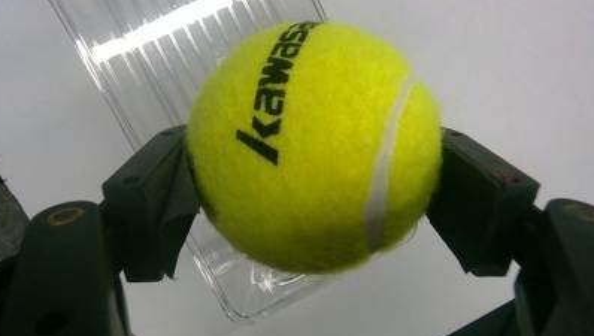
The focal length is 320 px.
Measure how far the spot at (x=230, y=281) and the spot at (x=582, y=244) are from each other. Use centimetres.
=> About 19.8 cm, straight-line.
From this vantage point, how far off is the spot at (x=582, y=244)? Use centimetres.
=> 6.2 cm, roughly.
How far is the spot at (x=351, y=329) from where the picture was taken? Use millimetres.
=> I'd estimate 236 mm.
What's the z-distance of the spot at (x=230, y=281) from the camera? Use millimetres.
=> Around 220 mm.
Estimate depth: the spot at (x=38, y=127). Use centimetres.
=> Approximately 19.4 cm.
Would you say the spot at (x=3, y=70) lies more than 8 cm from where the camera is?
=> yes
